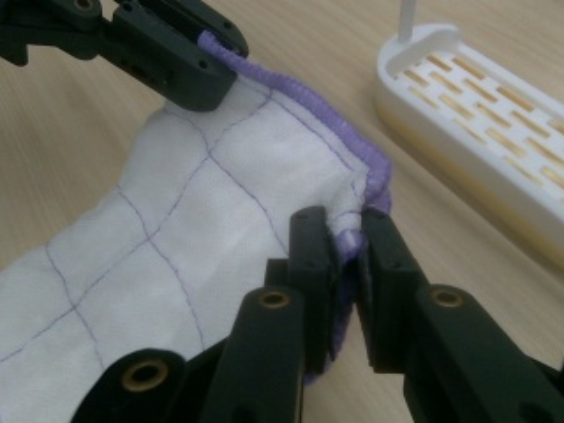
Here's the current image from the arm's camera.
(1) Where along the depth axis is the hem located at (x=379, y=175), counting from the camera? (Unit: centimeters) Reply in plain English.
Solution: In camera coordinates, the hem located at (x=379, y=175) has a depth of 10.3 cm.
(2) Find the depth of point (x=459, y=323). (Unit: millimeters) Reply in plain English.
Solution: Measured from the camera, point (x=459, y=323) is 60 mm away.
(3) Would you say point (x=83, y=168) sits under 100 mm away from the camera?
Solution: no
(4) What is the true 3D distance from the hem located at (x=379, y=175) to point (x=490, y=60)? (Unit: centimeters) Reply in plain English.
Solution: The distance of the hem located at (x=379, y=175) from point (x=490, y=60) is about 18.1 cm.
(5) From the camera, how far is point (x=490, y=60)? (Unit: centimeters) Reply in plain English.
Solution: Point (x=490, y=60) has a depth from the camera of 22.8 cm.
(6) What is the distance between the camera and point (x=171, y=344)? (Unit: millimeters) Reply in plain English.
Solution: Point (x=171, y=344) is at a depth of 131 mm.
